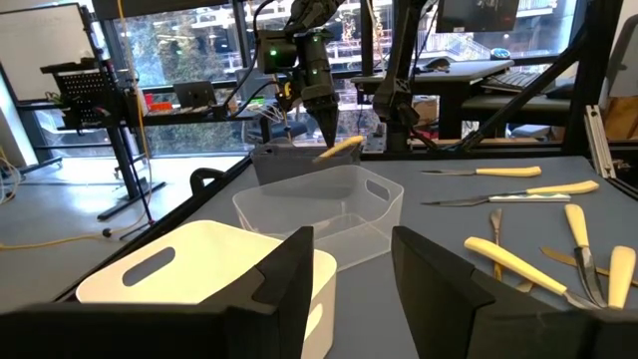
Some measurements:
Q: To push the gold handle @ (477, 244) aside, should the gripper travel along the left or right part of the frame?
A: right
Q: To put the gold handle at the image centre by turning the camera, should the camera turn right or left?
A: right
